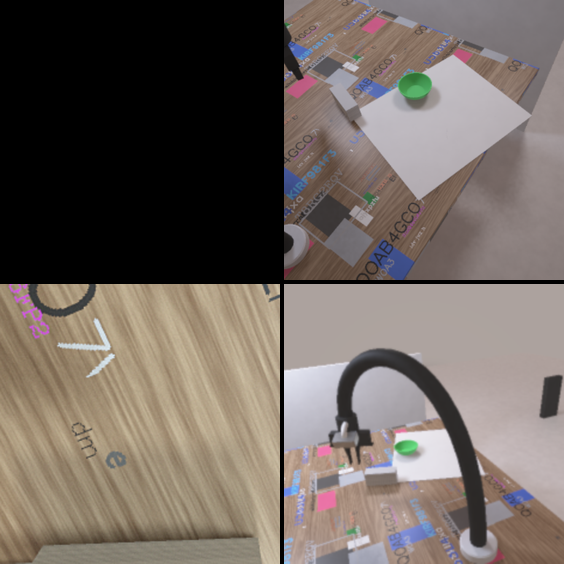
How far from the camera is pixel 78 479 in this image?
0.26 m

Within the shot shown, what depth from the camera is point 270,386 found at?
0.24 m

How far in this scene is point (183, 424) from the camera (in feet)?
0.81

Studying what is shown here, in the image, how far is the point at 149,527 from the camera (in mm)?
266

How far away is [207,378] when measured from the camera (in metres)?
0.24

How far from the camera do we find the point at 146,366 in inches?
9.57

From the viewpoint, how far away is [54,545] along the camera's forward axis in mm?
273

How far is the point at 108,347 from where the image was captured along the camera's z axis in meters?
0.24
